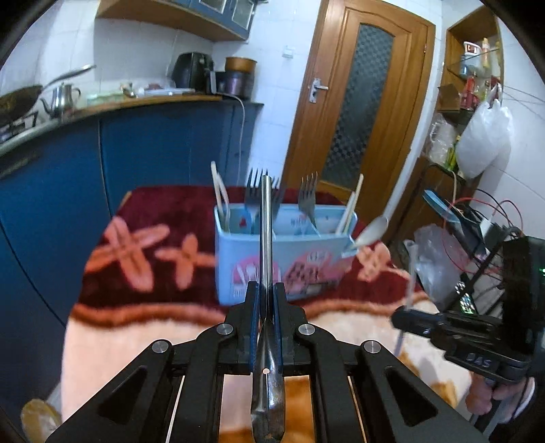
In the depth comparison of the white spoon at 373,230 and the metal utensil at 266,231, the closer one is the metal utensil.
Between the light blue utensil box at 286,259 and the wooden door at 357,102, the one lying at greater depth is the wooden door.
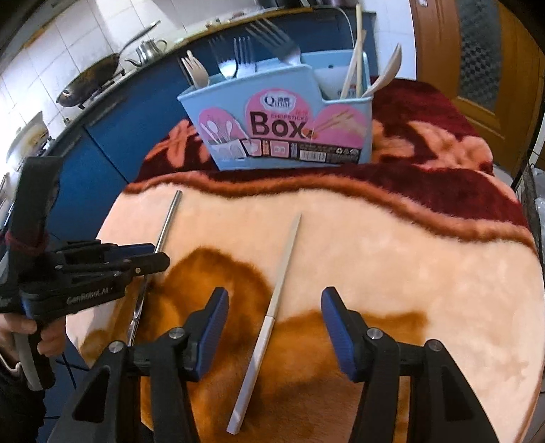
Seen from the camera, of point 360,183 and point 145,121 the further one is point 145,121.
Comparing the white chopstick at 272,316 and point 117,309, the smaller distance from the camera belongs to the white chopstick at 272,316.
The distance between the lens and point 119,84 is 451 millimeters.
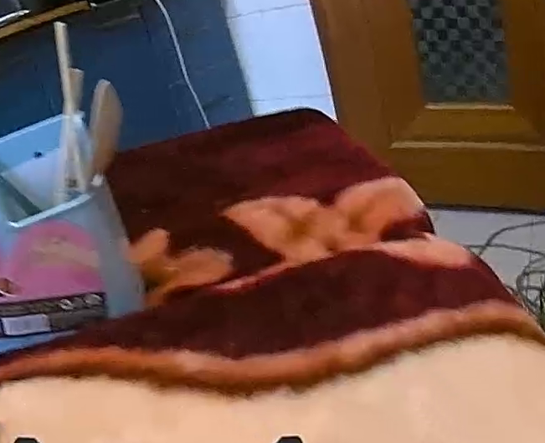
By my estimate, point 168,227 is 359 millimeters from the camera.
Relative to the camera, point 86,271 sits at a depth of 259 millimeters.
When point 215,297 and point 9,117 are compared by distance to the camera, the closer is point 215,297.
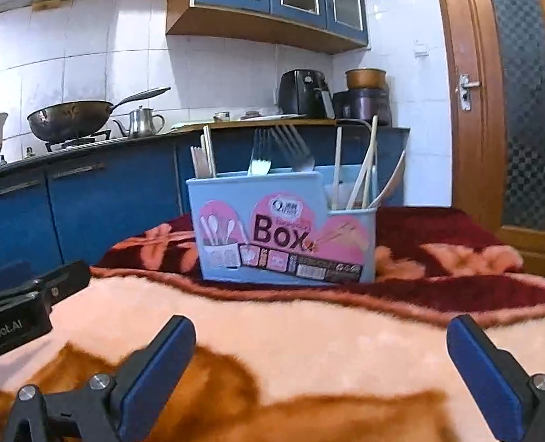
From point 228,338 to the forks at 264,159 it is 199 millimeters.
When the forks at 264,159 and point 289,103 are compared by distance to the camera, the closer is the forks at 264,159.
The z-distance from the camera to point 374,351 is 178 millimeters.
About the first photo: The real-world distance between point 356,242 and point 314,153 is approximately 1264 millimeters.
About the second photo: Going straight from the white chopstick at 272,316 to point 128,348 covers 92 millimeters.
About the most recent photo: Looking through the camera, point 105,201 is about 735 millimeters away.
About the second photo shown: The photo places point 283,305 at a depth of 141 millimeters.
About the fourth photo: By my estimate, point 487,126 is 1089 millimeters from the camera.
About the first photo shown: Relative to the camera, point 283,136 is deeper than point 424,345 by 1248 millimeters.
